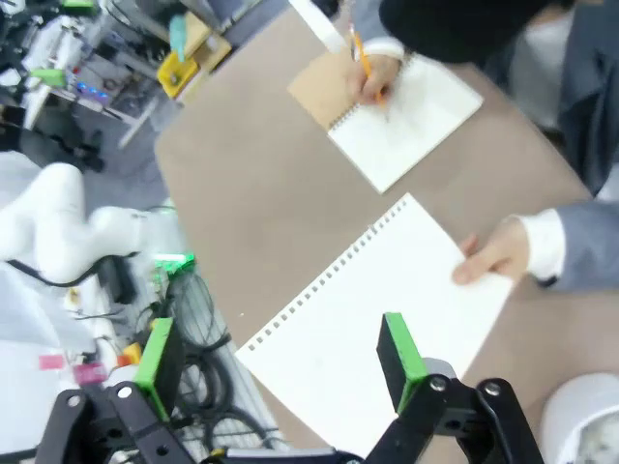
- How far away does the surface at <244, 373> sit from the point where this was shot? Round it.
- Around 76 centimeters.
- Which has the lower depth value, the surface at <461, 435> or the surface at <241, 178>?
- The surface at <461, 435>.
- What's the distance from my viewpoint to the surface at <91, 399>? Round it.
- Around 9 centimeters.
- How far does the camera sit from the surface at <479, 114>? Round it.
- Around 44 centimeters.
- What's the camera depth reading for the surface at <198, 247>? Round it.
- Around 66 centimeters.
- Has the surface at <420, 130> got more than 80 centimeters of space between it and the camera? (yes/no)
- No.
